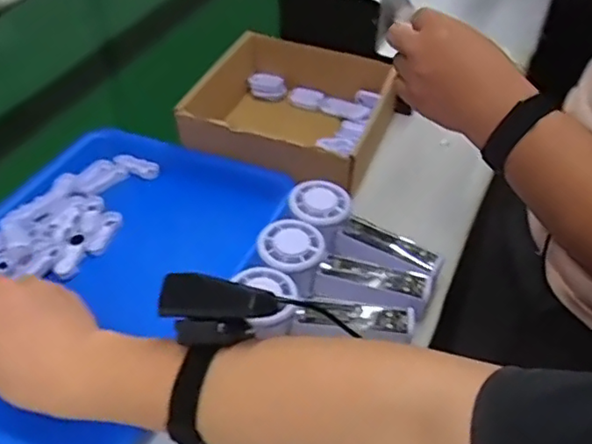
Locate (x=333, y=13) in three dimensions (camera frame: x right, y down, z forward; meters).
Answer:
(0.045, -0.243, 0.702)

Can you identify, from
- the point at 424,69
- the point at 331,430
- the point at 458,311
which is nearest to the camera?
the point at 331,430

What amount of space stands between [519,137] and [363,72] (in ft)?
0.988

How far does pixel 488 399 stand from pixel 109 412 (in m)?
0.237

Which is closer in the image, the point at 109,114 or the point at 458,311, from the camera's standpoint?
the point at 458,311

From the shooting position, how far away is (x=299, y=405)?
335 mm

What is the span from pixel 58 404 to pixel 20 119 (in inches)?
37.59

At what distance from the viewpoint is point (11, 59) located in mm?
1015

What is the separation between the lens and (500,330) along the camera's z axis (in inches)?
27.97

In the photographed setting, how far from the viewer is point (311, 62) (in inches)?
29.98

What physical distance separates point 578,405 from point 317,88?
582mm

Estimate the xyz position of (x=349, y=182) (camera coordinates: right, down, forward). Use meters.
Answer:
(0.056, -0.041, 0.611)

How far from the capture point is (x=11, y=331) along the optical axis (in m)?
0.426

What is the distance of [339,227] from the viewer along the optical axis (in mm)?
561

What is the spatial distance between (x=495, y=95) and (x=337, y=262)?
0.195 m

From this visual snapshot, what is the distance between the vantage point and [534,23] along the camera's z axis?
3.718 feet

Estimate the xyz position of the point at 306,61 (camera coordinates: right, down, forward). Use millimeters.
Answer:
(15, -202, 763)

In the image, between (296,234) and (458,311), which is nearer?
(296,234)

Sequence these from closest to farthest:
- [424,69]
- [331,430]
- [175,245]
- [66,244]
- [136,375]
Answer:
[331,430] < [136,375] < [424,69] < [66,244] < [175,245]

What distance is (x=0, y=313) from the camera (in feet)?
1.414

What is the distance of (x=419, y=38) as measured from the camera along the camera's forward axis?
514 mm

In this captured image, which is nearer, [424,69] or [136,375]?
[136,375]

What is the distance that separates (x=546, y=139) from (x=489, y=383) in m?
0.239
